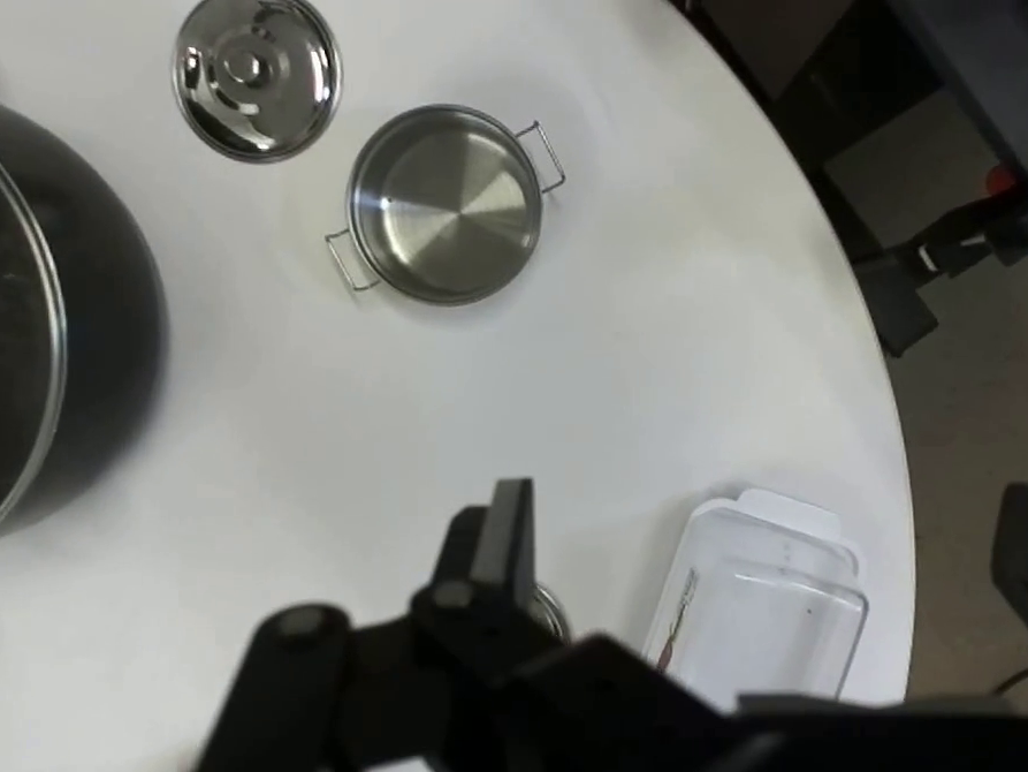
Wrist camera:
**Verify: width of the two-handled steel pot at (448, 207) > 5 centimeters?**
Yes.

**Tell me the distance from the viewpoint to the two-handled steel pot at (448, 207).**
It's roughly 455 millimeters from the lens.

